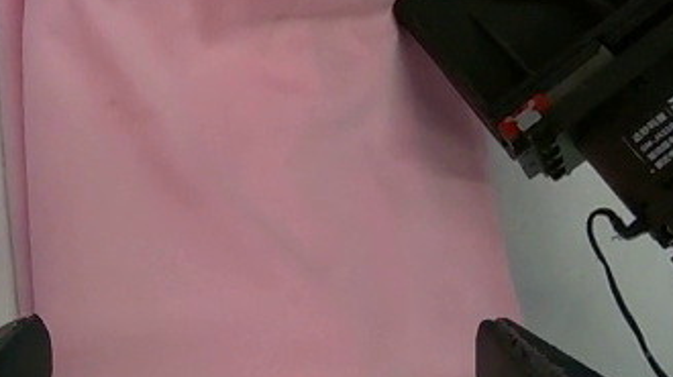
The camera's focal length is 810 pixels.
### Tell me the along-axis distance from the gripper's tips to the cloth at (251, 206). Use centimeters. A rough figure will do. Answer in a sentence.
The forward distance from the fingertips along the gripper's axis to the cloth is 12 centimeters.

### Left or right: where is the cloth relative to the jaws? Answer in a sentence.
In this image, the cloth sits on the gripper's left.

